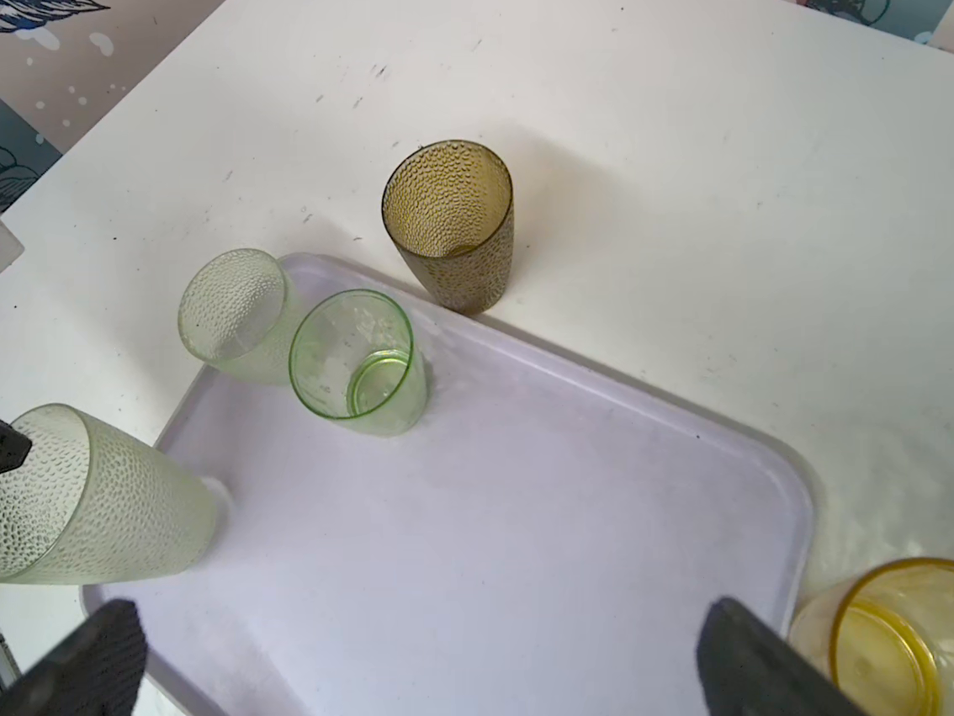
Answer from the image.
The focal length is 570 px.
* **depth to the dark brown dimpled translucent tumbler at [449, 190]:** 37.2 cm
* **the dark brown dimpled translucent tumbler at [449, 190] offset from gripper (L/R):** right by 2.3 cm
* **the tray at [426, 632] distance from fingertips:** 25.9 cm
